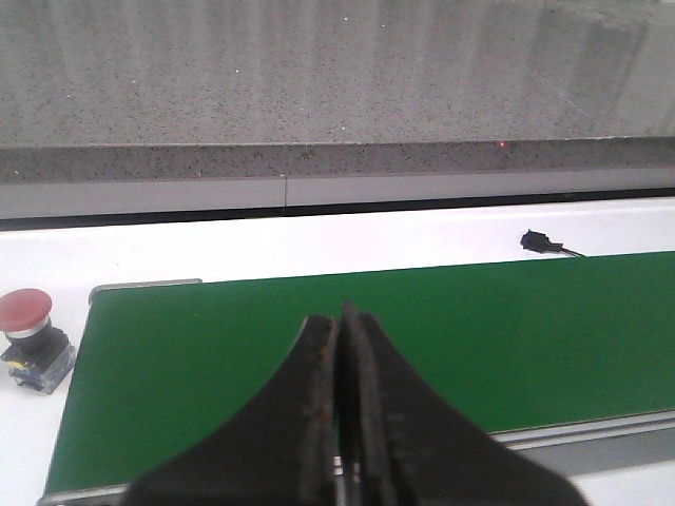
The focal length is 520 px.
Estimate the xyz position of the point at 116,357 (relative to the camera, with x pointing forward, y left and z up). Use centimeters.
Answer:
(34.1, 14.5, -8.4)

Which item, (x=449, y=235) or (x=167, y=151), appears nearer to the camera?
(x=167, y=151)

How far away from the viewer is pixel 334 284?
40.9 cm

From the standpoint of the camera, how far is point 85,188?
52.6 centimetres

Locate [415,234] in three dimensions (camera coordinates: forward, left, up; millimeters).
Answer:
(577, -86, -5)

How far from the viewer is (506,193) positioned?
0.635 meters

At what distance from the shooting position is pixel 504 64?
0.753 meters

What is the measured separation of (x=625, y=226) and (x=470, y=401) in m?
0.397

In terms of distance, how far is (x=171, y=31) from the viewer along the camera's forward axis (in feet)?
2.485

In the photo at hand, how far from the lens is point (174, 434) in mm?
302

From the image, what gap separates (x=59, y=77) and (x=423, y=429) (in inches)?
26.02

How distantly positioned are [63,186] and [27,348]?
20.6cm

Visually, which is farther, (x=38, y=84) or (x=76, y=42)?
(x=76, y=42)

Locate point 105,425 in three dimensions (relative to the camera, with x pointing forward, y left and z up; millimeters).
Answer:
(303, 135, -114)

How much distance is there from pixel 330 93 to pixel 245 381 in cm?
39.8

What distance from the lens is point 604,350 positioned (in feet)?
1.221

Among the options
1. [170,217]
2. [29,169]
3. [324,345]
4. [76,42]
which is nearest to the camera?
[324,345]

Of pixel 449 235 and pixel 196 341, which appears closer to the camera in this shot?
pixel 196 341

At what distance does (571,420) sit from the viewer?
32.8 cm

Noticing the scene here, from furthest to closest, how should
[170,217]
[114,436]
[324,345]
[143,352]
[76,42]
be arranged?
[76,42] > [170,217] > [143,352] > [114,436] > [324,345]

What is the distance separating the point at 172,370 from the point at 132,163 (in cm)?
25.1

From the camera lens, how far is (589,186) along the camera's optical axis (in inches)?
25.69

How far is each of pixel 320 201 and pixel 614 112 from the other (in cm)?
38.3
